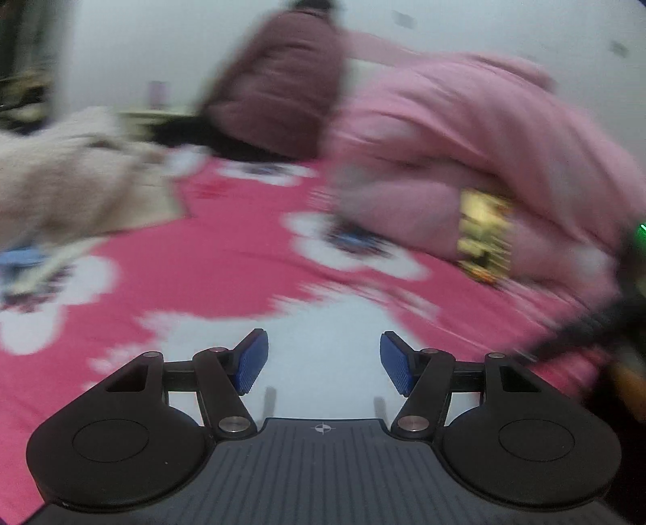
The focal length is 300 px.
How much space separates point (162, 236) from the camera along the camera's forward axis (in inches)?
15.32

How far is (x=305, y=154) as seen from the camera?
2.896 feet

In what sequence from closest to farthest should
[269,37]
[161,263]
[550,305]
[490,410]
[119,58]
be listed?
[490,410] < [161,263] < [550,305] < [269,37] < [119,58]

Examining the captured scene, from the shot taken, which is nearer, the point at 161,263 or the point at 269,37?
the point at 161,263

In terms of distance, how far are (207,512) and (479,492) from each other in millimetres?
48

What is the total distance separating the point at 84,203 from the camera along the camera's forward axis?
0.32m

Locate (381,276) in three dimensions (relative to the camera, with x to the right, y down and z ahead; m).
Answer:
(0.076, 0.013, 0.404)

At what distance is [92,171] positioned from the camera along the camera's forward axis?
313mm

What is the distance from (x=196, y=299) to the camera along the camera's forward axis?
29.7cm

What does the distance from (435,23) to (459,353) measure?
4.876 feet

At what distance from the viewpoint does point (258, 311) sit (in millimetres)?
300

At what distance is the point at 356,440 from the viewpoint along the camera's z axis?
0.185ft

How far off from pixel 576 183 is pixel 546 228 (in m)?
0.10

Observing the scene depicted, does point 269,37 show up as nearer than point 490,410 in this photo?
No

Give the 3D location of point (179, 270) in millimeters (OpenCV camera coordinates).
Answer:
(-175, 4, 333)

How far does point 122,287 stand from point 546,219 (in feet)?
2.09

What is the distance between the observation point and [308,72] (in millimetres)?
769

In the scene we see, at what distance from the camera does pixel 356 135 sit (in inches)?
16.66

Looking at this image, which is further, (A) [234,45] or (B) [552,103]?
(A) [234,45]

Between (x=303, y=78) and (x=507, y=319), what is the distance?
812 millimetres

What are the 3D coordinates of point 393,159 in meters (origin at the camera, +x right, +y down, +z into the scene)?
(0.106, -0.165, 0.440)

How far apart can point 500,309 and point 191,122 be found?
972 millimetres

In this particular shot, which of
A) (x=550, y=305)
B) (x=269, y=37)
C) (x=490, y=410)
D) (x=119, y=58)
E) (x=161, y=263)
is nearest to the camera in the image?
(x=490, y=410)
